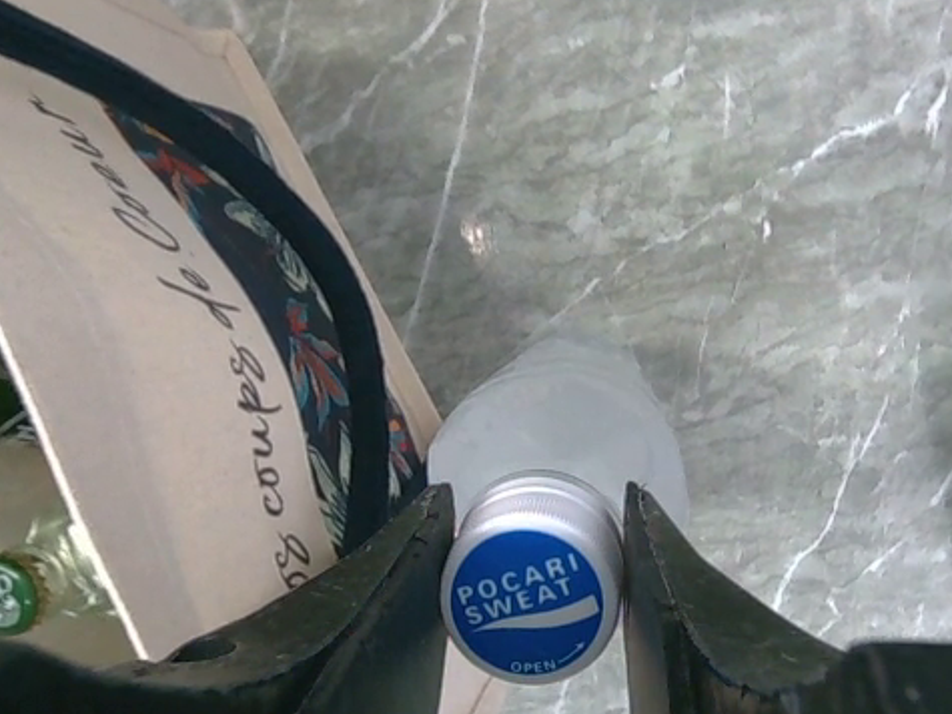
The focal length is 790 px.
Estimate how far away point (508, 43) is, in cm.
37.7
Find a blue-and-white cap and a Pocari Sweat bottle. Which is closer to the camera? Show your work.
Blue-and-white cap: at (534, 570), depth: about 12.7 cm
Pocari Sweat bottle: at (538, 452), depth: about 16.4 cm
Depths: 12.7 < 16.4
Answer: blue-and-white cap
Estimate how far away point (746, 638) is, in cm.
7.8
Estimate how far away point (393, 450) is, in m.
0.324
